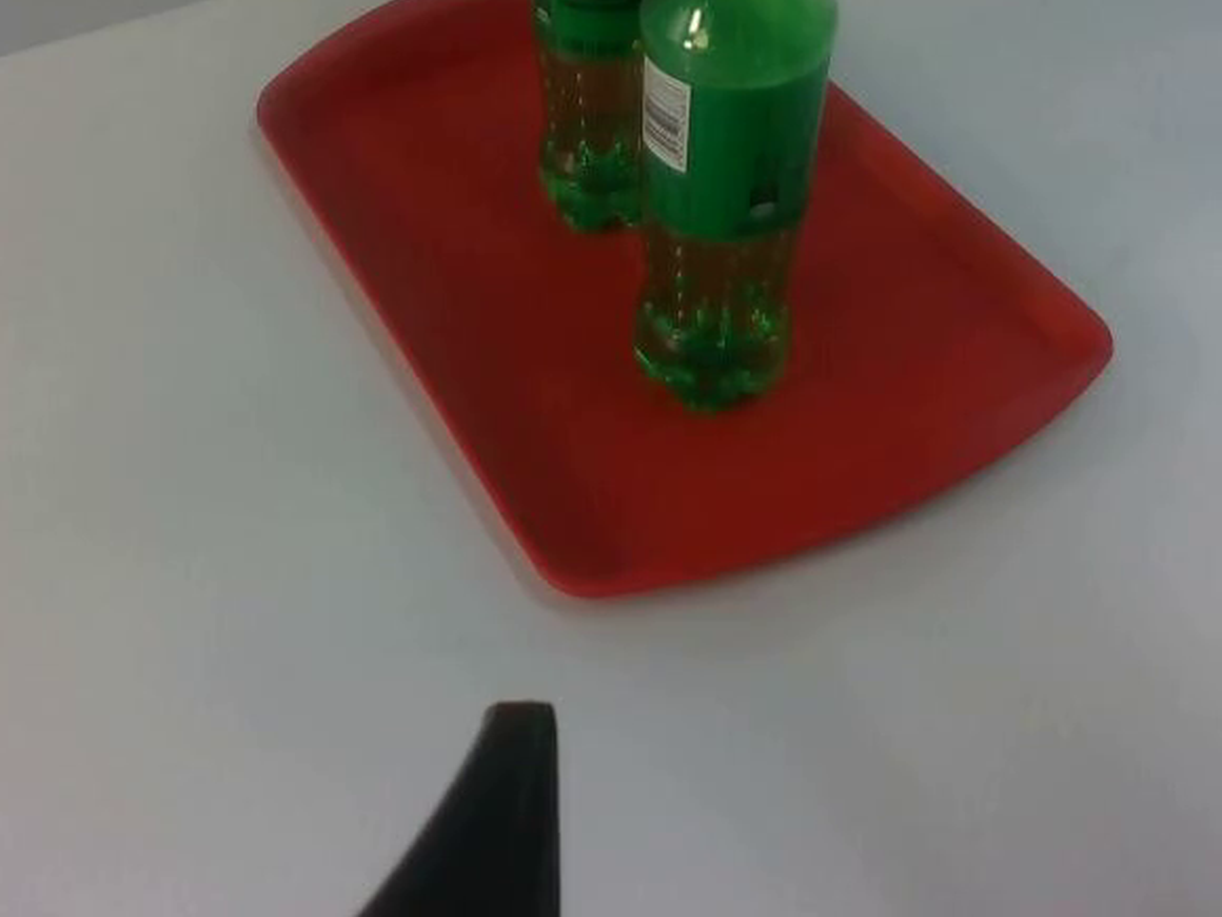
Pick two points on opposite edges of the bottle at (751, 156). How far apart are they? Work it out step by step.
Physical size: about 5.6 cm
Edge pixels: (645, 155), (814, 157)
Apparent size = sqrt((814 - 645)^2 + (157 - 155)^2) = 169 px
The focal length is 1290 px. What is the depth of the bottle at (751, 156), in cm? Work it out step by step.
Depth = focal length * physical size / apparent size = 1290 * 5.6 / 169 = 42.7 cm
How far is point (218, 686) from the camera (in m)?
0.443
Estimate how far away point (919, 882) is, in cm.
39.3
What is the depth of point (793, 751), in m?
0.422
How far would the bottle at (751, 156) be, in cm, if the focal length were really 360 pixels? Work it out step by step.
Depth = focal length * physical size / apparent size = 360 * 5.6 / 169 = 11.9 cm
